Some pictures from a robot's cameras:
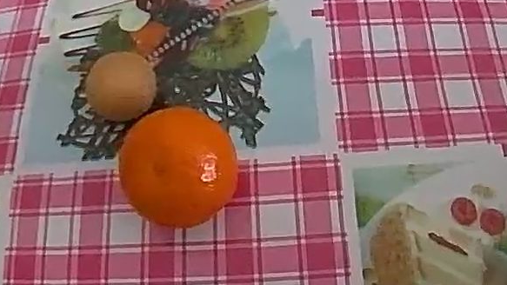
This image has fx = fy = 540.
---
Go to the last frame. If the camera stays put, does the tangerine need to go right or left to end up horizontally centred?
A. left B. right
B. right
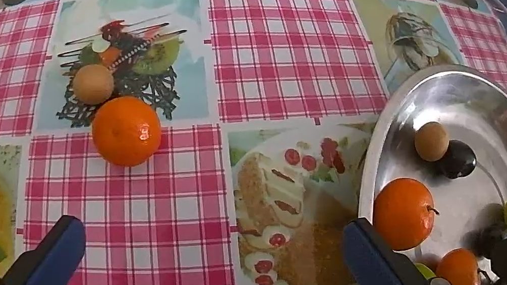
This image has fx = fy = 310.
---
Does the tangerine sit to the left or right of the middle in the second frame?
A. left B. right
A. left
